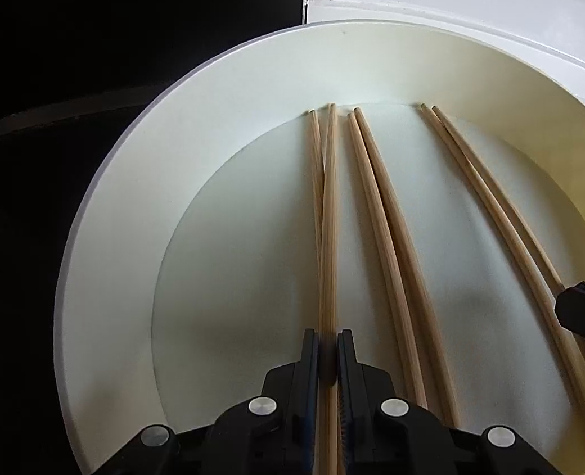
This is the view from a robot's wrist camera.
In this picture, how far from the camera is the chopstick located at (328, 225), in centimeters?
15.5
distance the chopstick located at (328, 225) and the round cream basin located at (114, 236)
[centimeters]
9.1
Need the farther of the round cream basin located at (114, 236) and the point at (392, 52) from the camera.
point at (392, 52)
Camera distance of the point at (122, 239), in centimeters?
12.3
Estimate how far from the lens the point at (99, 285) is. [centimeters]
10.7
Along the viewing direction, how far away is the point at (249, 107), in centimeters?
16.7
